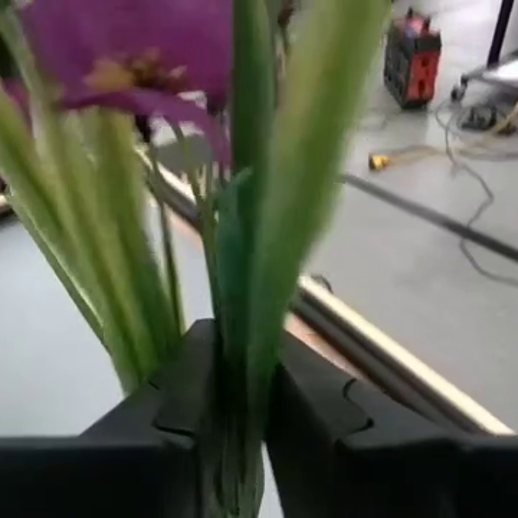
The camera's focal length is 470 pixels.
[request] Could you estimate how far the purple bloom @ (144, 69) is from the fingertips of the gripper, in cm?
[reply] 6.2
